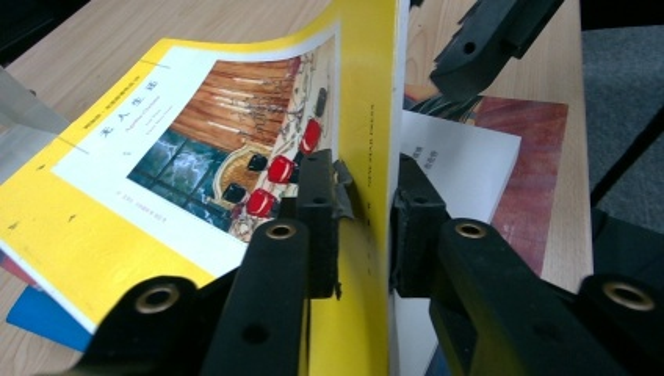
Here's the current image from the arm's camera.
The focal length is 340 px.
**Question:** Okay, point (x=459, y=63) versus the yellow book at (x=157, y=204): which one's closer to the camera?
**Answer:** point (x=459, y=63)

**Question:** Estimate the distance that separates the yellow book at (x=157, y=204) and the white book at (x=458, y=157). No need to be exact.
**Answer:** 0.13 m

**Question:** Compared with point (x=434, y=289), is the white book at (x=458, y=157) farther from the camera? Return a boolean.
**Answer:** true

**Question:** Depth-wise, point (x=174, y=176) or point (x=126, y=115): which comes first?
**Answer:** point (x=174, y=176)

**Question:** How far are point (x=63, y=234) and point (x=459, y=63) from each other? No need to be exact.
**Answer:** 0.17 m

**Question:** Estimate how far from the lens point (x=63, y=234) is. No need to be exact.
**Answer:** 0.15 m

